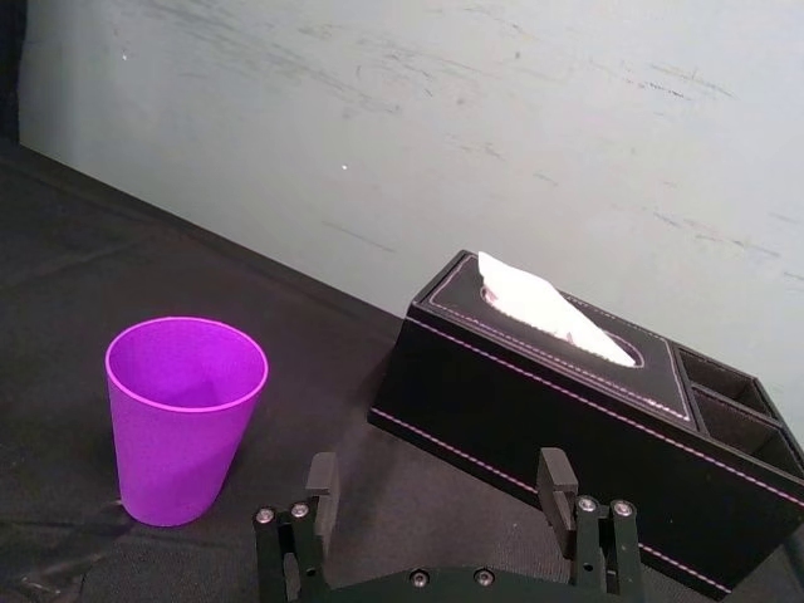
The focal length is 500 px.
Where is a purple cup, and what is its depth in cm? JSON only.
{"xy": [185, 377], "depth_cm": 24.6}
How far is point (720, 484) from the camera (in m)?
0.262
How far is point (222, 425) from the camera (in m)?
0.198
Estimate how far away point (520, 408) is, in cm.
28.8
